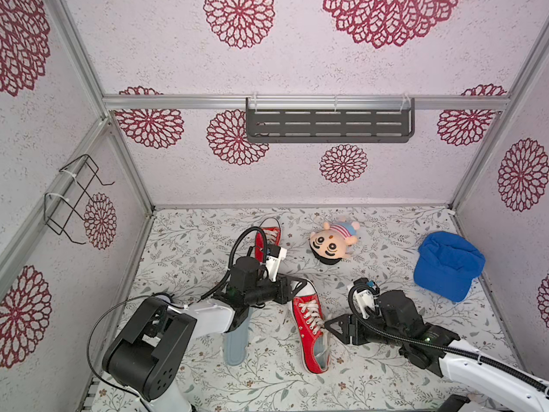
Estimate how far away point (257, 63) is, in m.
0.88
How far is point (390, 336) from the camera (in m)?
0.60
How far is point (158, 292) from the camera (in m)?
0.99
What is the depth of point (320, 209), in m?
1.24
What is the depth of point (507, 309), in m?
1.01
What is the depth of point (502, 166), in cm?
102.6
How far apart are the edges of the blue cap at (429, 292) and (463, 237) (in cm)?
24.9
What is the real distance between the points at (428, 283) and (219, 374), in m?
0.69
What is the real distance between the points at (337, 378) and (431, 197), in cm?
79.2
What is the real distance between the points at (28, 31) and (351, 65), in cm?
75.7
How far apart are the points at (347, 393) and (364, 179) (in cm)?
73.7
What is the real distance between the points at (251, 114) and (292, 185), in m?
0.34
